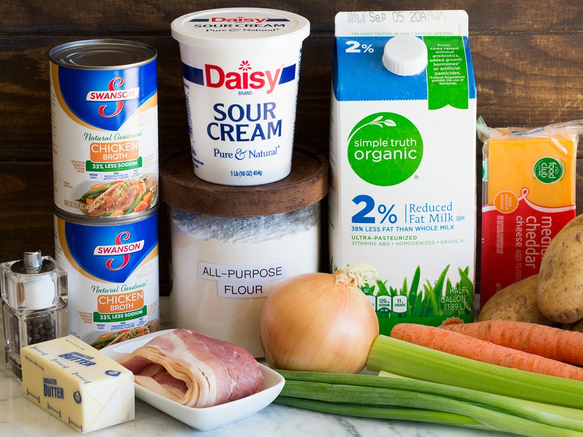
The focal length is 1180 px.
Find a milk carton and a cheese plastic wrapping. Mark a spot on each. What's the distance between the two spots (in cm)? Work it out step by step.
Milk carton: pixel (406, 162), depth: about 79.6 cm
Cheese plastic wrapping: pixel (525, 196), depth: about 83.8 cm
Offset across the image: about 9.0 cm
Depth offset = 83.8 - 79.6 = 4.2 cm
Distance = sqrt(offset across the image^2 + depth offset^2) = sqrt(9.0^2 + 4.2^2) = 9.9 cm
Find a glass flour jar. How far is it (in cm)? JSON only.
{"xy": [238, 245], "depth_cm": 77.9}
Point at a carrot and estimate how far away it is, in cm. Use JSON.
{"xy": [508, 356], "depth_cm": 75.7}
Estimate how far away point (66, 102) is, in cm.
74.1
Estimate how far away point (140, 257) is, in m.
0.782
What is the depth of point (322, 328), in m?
0.755
